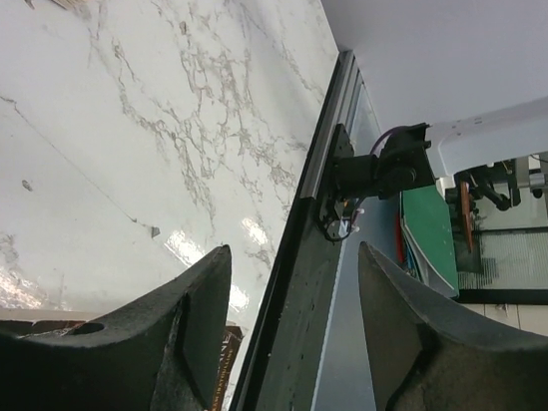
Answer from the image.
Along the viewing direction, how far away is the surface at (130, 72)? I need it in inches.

Approximately 10.8in.

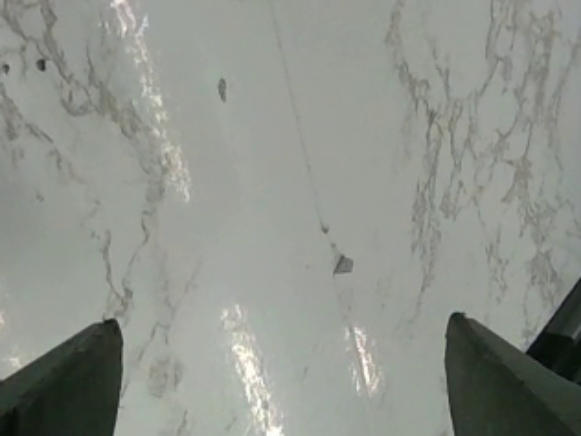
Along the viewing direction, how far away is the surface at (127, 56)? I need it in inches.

Approximately 7.3in.

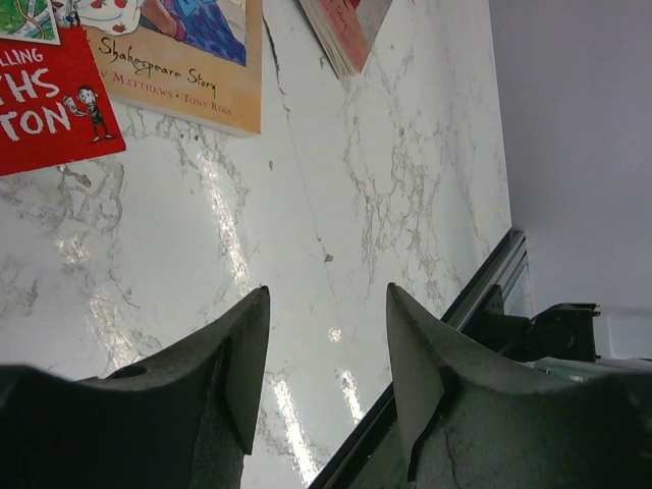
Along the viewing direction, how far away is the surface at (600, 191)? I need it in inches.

Approximately 27.1in.

